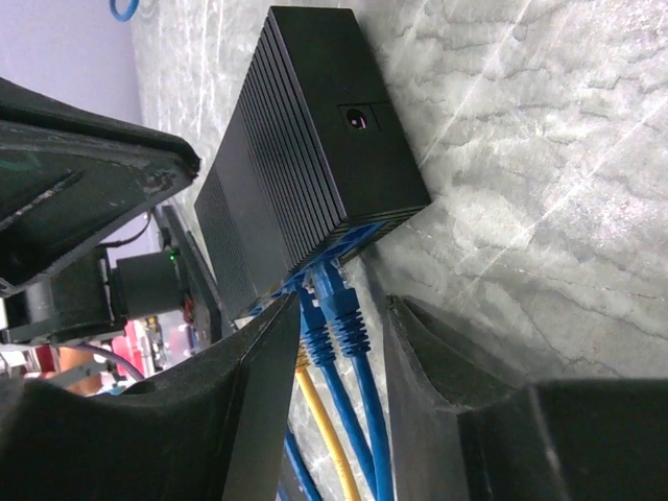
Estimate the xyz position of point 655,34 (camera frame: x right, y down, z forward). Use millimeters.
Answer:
(52, -35, 70)

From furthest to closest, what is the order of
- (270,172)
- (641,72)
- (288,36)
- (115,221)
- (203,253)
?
(203,253), (115,221), (270,172), (288,36), (641,72)

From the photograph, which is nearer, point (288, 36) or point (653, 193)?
point (653, 193)

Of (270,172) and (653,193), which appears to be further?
(270,172)

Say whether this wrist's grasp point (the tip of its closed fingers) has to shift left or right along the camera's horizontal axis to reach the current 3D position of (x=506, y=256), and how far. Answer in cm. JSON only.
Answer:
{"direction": "right", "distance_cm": 3.9}

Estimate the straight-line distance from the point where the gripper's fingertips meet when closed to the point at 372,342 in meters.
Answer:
0.029

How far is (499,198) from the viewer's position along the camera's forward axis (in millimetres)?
104

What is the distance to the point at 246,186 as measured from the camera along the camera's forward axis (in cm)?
17.1

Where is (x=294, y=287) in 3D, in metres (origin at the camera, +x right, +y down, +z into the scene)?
(-0.014, 0.013, 0.166)

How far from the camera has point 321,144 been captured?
0.118 m

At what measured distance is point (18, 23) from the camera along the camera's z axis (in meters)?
0.529

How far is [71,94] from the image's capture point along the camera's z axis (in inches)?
23.33

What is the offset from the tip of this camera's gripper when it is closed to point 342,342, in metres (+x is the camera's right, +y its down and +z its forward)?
(0.001, 0.014, 0.006)

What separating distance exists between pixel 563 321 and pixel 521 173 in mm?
33

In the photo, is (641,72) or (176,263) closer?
(641,72)

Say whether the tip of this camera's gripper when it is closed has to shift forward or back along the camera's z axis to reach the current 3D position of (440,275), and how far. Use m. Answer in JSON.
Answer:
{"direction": "back", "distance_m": 0.021}

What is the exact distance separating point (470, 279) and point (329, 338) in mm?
75

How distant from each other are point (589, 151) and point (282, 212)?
0.091 meters

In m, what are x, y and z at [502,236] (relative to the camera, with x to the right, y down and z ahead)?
(0.040, -0.003, 0.106)

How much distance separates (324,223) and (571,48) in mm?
71

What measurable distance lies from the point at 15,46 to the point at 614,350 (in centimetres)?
67.3

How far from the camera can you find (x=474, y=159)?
0.109 meters

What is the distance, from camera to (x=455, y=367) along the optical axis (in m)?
0.084

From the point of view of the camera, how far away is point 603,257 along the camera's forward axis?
84 mm

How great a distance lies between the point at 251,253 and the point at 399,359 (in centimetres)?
10.7

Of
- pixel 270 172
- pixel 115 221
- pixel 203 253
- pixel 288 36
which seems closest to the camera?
pixel 288 36

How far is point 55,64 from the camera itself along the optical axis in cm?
56.6
